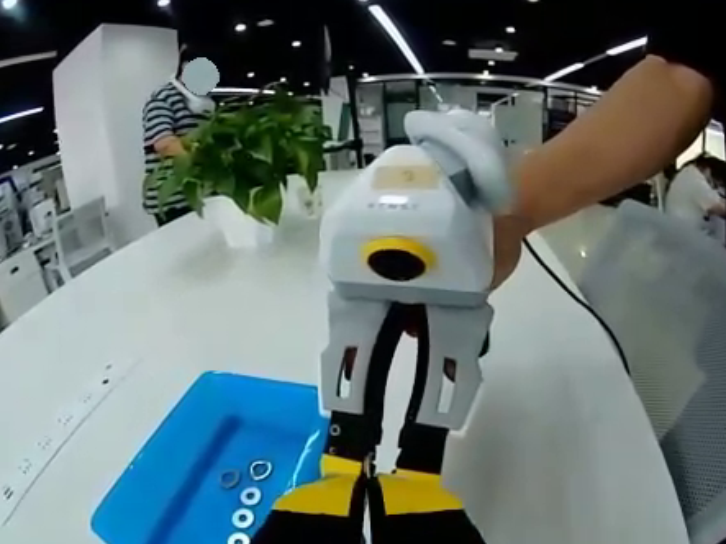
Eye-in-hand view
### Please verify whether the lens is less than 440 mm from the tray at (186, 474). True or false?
True.

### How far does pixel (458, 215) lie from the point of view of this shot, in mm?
120 mm.

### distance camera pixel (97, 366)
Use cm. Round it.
36 cm.

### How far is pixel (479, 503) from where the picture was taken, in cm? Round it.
18 cm.

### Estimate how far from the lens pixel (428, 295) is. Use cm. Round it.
16 cm.

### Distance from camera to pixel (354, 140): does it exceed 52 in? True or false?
True.

